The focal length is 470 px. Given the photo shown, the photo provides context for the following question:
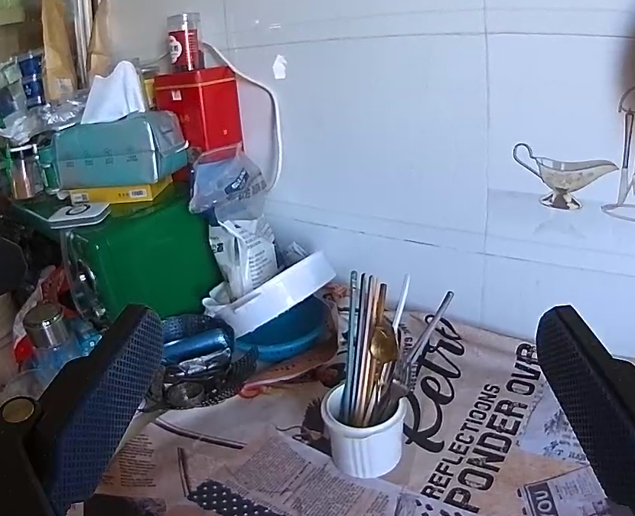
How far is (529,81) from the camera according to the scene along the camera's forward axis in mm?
487

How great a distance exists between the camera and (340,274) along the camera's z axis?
791mm

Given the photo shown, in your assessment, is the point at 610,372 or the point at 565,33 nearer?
the point at 610,372

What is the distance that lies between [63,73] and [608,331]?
1.03 m

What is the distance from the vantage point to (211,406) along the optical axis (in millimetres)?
647

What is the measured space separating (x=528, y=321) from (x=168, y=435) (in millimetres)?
523

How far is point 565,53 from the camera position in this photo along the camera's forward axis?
0.45m

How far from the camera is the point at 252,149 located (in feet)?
2.59

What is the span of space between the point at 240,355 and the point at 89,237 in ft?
0.90

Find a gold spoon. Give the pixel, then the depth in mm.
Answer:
(381, 347), 533 mm

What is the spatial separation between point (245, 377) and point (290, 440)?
0.11 metres

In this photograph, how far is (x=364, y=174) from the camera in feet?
2.24

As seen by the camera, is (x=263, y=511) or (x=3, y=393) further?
(x=3, y=393)

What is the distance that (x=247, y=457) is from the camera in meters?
0.56

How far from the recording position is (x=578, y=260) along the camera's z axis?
544 millimetres

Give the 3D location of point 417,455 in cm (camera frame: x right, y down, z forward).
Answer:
(11.7, 24.6, 53.7)

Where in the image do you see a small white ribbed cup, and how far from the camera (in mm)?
[364,440], 476 mm

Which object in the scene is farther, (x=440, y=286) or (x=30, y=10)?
(x=30, y=10)

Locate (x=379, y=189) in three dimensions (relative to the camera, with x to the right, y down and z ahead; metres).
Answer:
(0.090, -0.099, 0.678)
